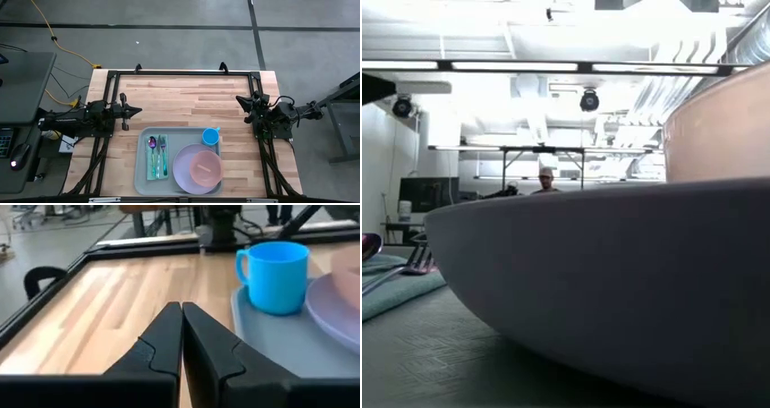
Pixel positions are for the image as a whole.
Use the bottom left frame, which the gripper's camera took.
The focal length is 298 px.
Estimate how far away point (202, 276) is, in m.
0.623
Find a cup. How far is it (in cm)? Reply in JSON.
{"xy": [273, 276], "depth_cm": 41.8}
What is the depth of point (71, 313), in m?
0.550
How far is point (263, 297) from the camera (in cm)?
43.9
